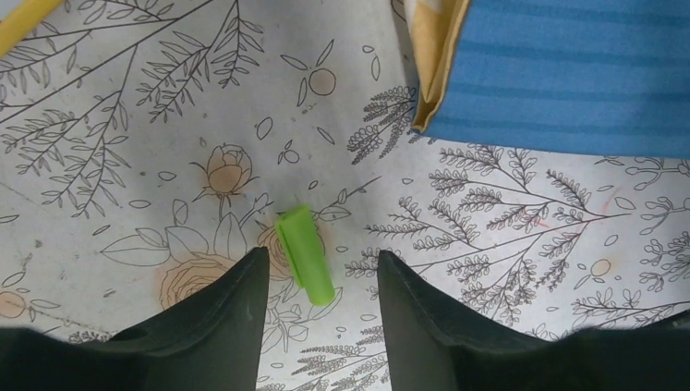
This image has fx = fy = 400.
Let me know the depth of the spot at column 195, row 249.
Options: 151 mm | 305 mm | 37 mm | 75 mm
151 mm
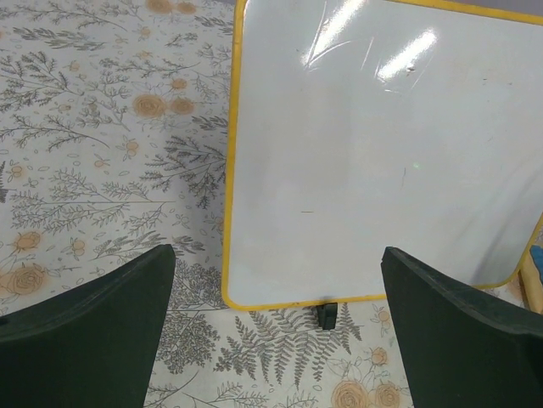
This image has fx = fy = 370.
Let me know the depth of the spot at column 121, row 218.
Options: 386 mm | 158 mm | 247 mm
386 mm
